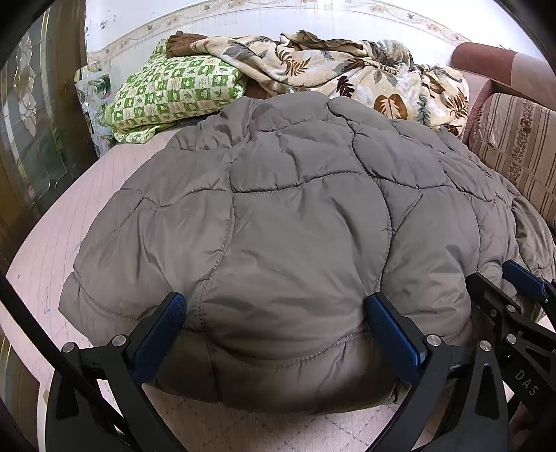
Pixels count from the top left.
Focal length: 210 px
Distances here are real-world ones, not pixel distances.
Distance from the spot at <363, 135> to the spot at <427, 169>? 0.06 m
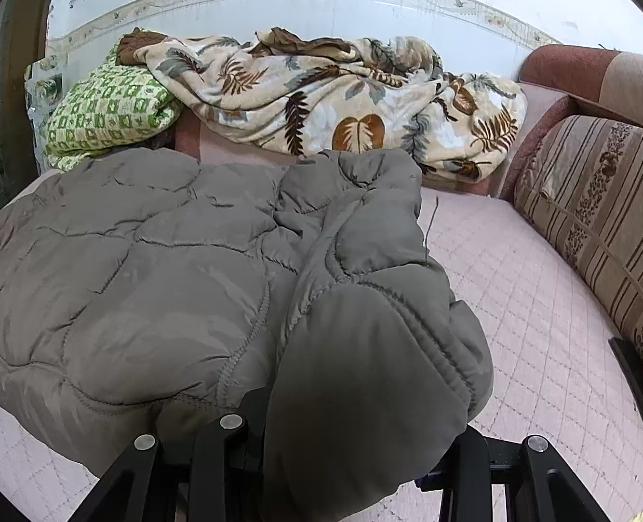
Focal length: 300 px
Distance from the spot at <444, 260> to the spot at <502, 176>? 0.45 m
